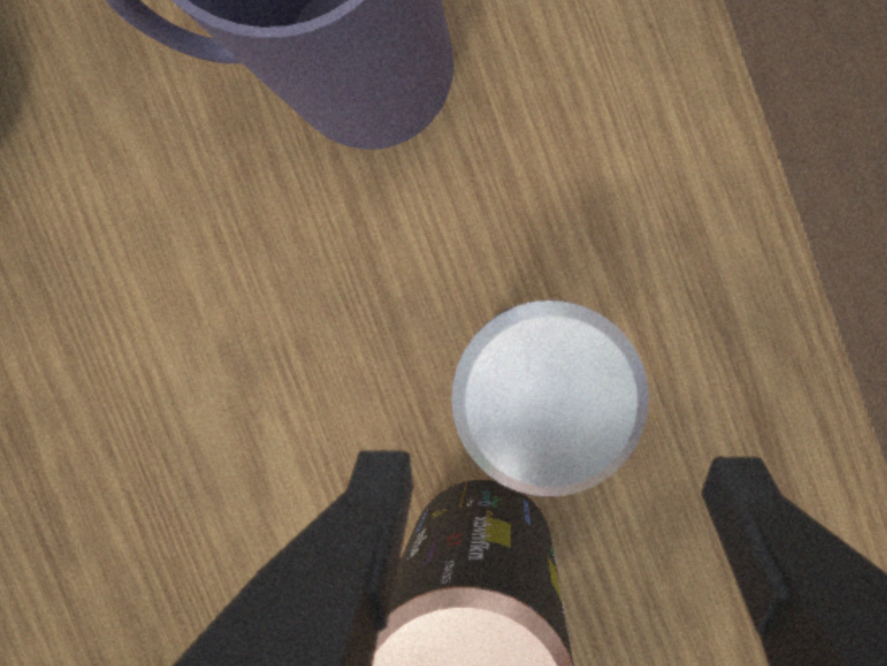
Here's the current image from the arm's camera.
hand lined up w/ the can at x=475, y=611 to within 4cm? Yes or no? No
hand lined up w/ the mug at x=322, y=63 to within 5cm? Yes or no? No
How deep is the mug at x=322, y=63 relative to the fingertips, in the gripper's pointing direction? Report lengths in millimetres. Around 117mm
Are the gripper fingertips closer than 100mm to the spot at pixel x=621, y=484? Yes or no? No
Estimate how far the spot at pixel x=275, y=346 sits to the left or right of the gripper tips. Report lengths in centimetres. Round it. 13cm to the left
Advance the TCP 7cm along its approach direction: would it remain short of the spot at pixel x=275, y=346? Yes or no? Yes
